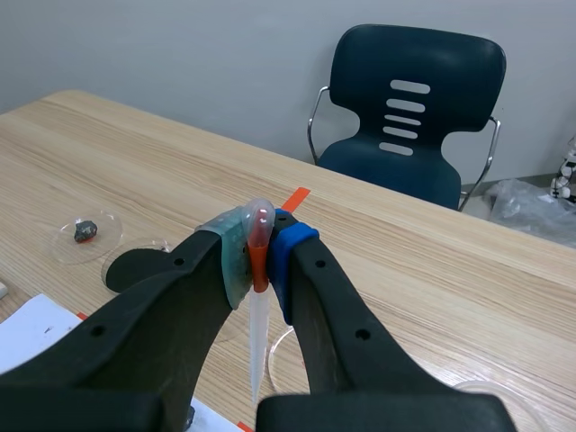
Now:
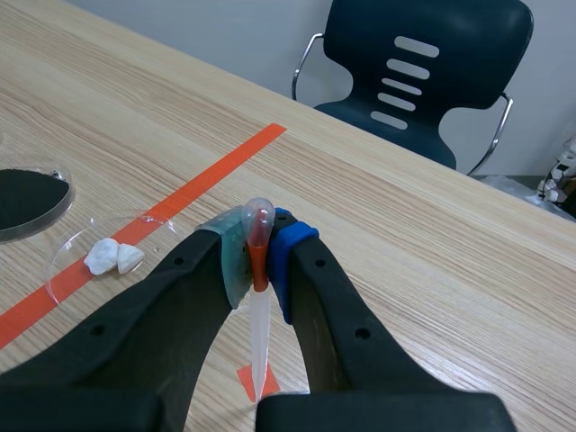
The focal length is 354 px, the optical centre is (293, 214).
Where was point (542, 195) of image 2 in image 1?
[555, 193]
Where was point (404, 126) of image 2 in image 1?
[410, 152]
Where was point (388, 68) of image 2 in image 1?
[388, 107]
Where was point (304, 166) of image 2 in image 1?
[327, 219]
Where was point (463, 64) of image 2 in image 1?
[452, 97]
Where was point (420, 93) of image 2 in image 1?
[420, 123]
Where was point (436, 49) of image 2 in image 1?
[427, 86]
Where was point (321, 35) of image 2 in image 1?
[327, 88]
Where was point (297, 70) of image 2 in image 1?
[310, 119]
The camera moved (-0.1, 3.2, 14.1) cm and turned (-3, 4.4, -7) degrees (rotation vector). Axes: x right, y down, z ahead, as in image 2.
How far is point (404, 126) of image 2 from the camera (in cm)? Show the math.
In image 1: (410, 152)
Lens distortion: small
With the camera's turn undone = (410, 152) rotated by (3, -4.4, 7) degrees = (389, 147)
Shift in y = 147 − 126 = 21 px
Pixels from centre = 147 − 214 = -67 px
Depth = (focal length × move down − pixels from centre × move ahead) / shift = (354 × 3.2 − (-67) × 14.1) / 21 = (1132.8 − (-944.7)) / 21 = 2077.5 / 21 = 98.9 cm
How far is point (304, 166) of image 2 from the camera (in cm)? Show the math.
In image 1: (327, 219)
Lens distortion: small
With the camera's turn undone = (327, 219) rotated by (3, -4.4, 7) degrees = (300, 203)
Shift in y = 203 − 166 = 37 px
Pixels from centre = 203 − 214 = -11 px
Depth = (focal length × move down − pixels from centre × move ahead) / shift = (354 × 3.2 − (-11) × 14.1) / 37 = (1132.8 − (-155.1)) / 37 = 1287.9 / 37 = 34.8 cm
